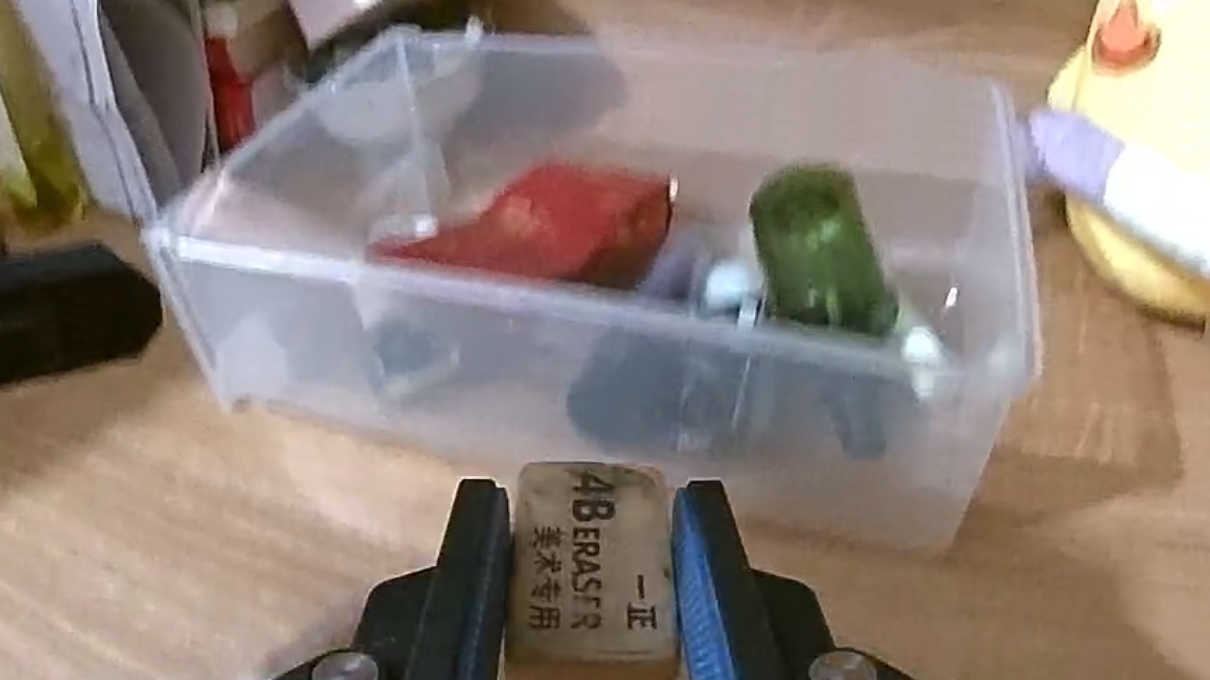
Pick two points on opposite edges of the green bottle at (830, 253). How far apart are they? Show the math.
Actual size: about 3.6 cm
Opposite edges: (767, 277), (871, 239)
Size in pixels = sqrt((871 - 767)^2 + (277 - 239)^2) = 111 px
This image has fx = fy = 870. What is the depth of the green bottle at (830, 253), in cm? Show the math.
Distance from the camera = focal length * actual size / size in pixels = 870 * 3.6 / 111 = 28.2 cm
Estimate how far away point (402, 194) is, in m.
0.378
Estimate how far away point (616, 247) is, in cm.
30.0
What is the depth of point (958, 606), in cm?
20.8
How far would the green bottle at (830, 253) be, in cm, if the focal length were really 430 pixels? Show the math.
Distance from the camera = focal length * actual size / size in pixels = 430 * 3.6 / 111 = 13.9 cm
